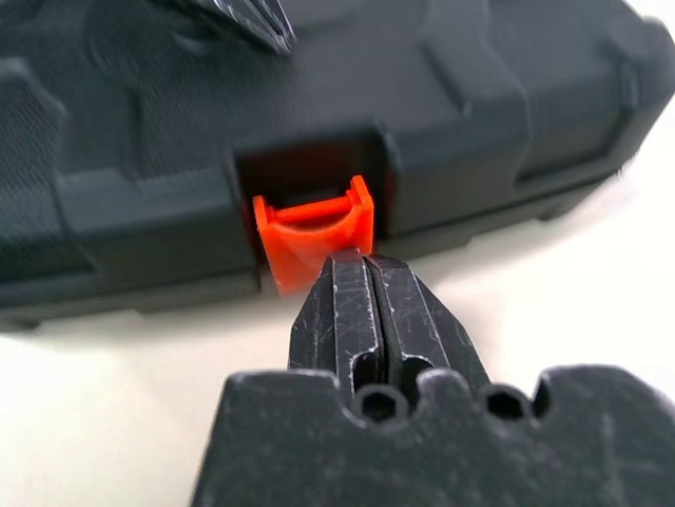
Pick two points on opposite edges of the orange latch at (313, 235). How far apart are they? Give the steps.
True span ≈ 2.5 cm
Endpoints: (263, 246), (374, 223)
Span in the image = √((374 − 263)² + (246 − 223)²) = 113 px
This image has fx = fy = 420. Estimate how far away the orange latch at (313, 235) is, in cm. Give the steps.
Depth = focal length × true span / span in the image = 420 × 2.5 / 113 = 9.3 cm
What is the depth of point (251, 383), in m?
0.050
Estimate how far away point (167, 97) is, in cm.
10.2
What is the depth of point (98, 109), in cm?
10.0
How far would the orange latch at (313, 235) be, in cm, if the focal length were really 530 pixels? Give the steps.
Depth = focal length × true span / span in the image = 530 × 2.5 / 113 = 11.7 cm
